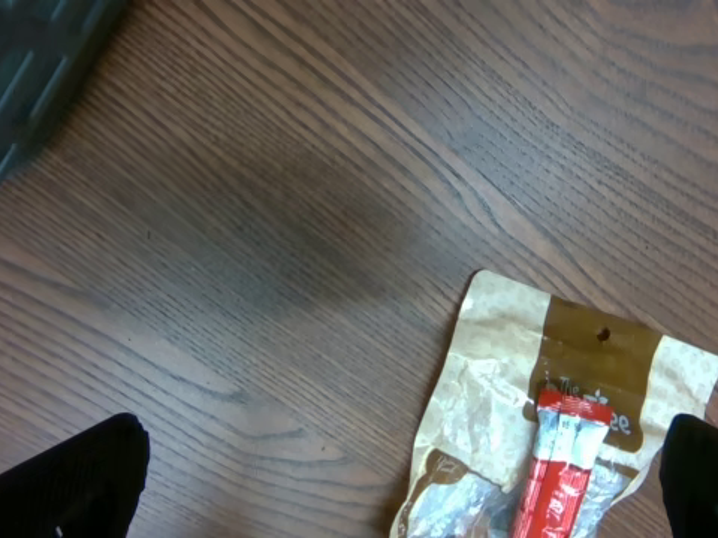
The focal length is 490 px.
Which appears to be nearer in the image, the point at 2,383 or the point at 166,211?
the point at 166,211

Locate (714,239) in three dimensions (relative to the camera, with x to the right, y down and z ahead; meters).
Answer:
(0.184, -0.015, 0.237)

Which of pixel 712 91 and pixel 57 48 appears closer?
pixel 57 48

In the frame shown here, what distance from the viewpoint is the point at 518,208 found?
0.765ft

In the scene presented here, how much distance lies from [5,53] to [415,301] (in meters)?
0.183

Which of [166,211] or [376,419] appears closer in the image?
[166,211]

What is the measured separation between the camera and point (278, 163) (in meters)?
0.228

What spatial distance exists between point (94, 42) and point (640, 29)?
23.8 centimetres

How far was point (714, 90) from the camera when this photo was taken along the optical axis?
0.716 feet

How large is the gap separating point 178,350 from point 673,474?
0.746ft

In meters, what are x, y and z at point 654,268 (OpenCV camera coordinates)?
(0.154, 0.000, 0.241)

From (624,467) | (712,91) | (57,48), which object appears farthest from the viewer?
(624,467)

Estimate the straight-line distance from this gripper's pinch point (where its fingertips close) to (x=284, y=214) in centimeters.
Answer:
15.7

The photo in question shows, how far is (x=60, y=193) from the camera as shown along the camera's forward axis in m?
0.233

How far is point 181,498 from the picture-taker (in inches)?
10.94

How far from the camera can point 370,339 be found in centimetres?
25.1

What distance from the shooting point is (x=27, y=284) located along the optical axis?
0.803 feet

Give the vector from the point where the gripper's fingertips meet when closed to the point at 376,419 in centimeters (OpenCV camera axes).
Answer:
(0.3, 4.8, 16.9)

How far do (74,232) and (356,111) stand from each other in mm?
144

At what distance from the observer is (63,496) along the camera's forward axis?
0.075 meters

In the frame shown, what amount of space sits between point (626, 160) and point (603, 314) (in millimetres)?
79

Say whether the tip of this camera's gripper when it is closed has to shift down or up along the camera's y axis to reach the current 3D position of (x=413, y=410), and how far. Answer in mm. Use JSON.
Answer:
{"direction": "down", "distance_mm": 43}

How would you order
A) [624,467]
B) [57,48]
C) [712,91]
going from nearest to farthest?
[57,48]
[712,91]
[624,467]

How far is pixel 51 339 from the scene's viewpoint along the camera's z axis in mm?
253

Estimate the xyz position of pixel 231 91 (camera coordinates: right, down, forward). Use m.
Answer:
(-0.056, -0.079, 0.220)

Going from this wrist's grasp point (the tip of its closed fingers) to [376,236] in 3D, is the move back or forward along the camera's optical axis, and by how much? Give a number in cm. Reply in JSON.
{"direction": "forward", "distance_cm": 14.2}

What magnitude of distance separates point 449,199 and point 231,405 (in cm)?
15.6
